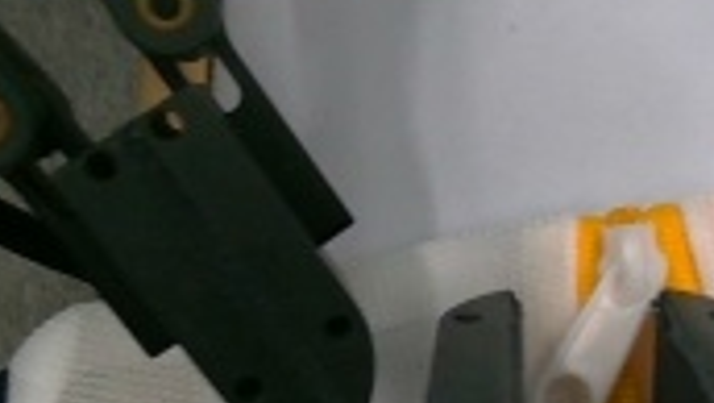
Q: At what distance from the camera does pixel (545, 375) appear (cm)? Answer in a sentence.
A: Pixel (545, 375) appears at a camera distance of 9.6 centimeters.
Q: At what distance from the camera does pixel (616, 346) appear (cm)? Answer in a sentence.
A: Pixel (616, 346) appears at a camera distance of 9.3 centimeters.
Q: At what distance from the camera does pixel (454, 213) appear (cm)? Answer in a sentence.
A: Pixel (454, 213) appears at a camera distance of 12.7 centimeters.
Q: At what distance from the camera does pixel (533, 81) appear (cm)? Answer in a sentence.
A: Pixel (533, 81) appears at a camera distance of 13.4 centimeters.
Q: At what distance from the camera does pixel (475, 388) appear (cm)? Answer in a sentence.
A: Pixel (475, 388) appears at a camera distance of 7.4 centimeters.
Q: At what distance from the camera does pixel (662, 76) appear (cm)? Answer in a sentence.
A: Pixel (662, 76) appears at a camera distance of 12.9 centimeters.
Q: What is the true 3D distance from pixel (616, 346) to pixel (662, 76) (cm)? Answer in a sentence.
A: Taking depth into account, pixel (616, 346) and pixel (662, 76) are 5.2 centimeters apart.
